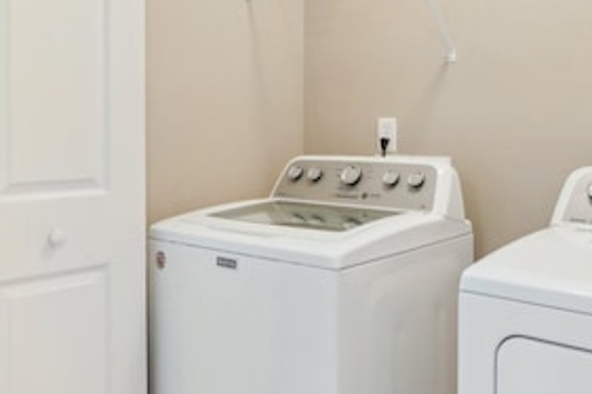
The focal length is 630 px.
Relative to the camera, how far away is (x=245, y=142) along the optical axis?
2230 millimetres

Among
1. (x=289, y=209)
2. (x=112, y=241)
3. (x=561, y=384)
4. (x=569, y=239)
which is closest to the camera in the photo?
(x=561, y=384)

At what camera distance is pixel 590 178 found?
1.62m

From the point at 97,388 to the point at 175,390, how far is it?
8.1 inches

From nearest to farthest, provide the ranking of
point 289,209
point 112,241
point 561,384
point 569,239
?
point 561,384, point 569,239, point 112,241, point 289,209

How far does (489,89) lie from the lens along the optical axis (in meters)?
1.95

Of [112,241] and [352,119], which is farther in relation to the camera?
[352,119]

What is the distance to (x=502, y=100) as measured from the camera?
6.31 ft

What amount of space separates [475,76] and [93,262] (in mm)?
1265

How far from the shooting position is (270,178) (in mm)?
2347

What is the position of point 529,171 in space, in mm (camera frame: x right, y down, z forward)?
(713, -80, 1888)

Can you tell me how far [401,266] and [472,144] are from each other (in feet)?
2.04

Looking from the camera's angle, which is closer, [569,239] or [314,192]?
[569,239]

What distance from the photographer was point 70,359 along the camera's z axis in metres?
1.64

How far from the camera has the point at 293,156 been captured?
7.99ft

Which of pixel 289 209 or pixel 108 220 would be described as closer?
pixel 108 220

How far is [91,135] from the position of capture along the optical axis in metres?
1.62

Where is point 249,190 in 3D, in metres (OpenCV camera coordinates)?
(-0.16, -0.03, 2.26)

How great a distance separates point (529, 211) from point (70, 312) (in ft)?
4.34

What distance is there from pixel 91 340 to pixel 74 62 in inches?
28.0

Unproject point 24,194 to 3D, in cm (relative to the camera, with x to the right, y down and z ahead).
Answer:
(-64, -1, 152)

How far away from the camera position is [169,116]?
1.98 metres

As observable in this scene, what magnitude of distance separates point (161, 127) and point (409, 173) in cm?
78
